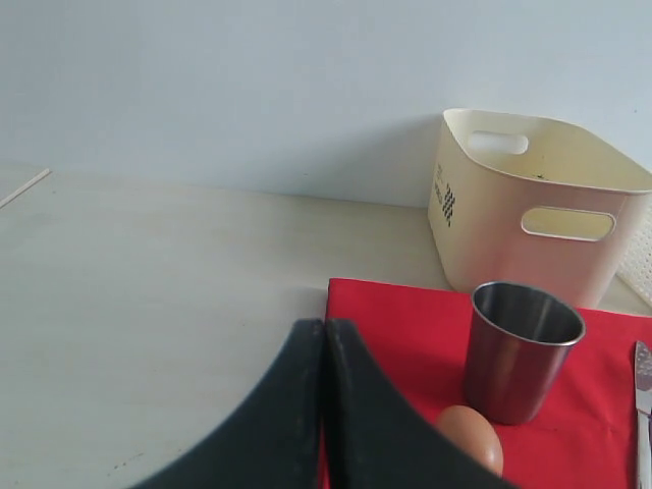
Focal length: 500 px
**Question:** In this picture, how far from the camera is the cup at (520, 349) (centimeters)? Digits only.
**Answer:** 32.9

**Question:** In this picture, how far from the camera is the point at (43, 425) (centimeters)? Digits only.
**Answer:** 33.8

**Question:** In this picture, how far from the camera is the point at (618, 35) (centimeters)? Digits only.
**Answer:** 59.7

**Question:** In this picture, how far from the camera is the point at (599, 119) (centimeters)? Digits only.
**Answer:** 65.0

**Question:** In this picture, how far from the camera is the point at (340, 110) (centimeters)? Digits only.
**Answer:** 64.8

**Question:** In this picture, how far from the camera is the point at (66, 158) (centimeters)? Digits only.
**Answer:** 69.8

